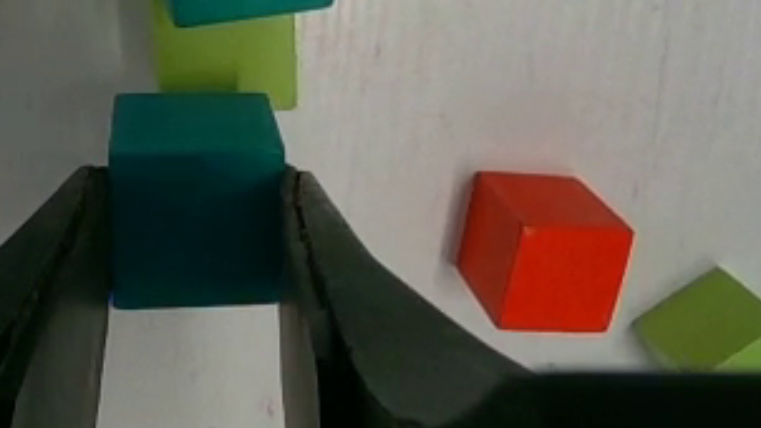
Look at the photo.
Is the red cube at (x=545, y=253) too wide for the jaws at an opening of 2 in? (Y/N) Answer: N
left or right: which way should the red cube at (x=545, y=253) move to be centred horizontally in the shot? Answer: left
